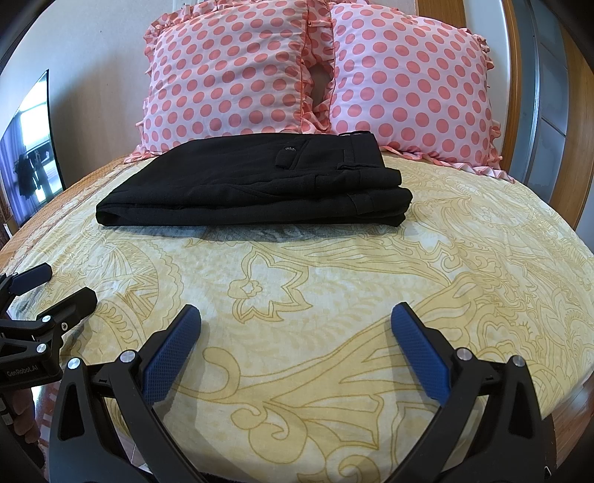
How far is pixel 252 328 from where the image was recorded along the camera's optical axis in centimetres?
11.0

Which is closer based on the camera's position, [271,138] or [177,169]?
[177,169]

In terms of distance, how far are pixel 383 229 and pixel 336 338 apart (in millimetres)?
109

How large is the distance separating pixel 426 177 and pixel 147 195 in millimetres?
347

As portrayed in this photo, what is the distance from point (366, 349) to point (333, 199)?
0.105 meters

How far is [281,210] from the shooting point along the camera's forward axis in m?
0.164

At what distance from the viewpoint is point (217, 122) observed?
1.345 ft

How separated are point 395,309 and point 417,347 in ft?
0.095

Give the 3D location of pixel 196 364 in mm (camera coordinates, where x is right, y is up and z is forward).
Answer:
(-48, -59, 91)

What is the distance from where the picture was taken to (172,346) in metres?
0.077

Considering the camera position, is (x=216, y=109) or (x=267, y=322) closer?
(x=267, y=322)

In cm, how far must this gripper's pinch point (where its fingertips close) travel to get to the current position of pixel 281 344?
3.0

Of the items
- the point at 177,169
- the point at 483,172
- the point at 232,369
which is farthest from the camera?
the point at 483,172

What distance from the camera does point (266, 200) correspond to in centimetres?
16.5

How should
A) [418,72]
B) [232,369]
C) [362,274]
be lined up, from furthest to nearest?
[418,72]
[362,274]
[232,369]

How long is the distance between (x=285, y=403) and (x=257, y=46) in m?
0.560

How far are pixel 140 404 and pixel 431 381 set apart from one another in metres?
0.096

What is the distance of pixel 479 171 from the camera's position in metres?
0.343

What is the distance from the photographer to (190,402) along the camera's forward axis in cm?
7.5

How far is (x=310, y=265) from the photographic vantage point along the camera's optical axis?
5.82 inches

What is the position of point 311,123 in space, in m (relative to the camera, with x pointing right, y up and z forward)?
(0.031, 0.236, 0.413)

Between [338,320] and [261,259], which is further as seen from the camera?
[261,259]

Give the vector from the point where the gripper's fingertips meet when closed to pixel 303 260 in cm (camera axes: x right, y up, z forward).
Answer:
(0.3, 2.4, 2.3)

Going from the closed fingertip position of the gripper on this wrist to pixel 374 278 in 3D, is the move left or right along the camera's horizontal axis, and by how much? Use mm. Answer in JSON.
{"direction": "right", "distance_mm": 48}

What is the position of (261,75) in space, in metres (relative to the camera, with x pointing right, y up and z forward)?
(-0.071, 0.339, 0.375)

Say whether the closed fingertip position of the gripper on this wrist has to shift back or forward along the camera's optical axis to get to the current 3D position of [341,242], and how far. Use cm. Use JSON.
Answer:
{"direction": "forward", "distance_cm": 3.8}

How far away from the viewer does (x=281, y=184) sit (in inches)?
6.45
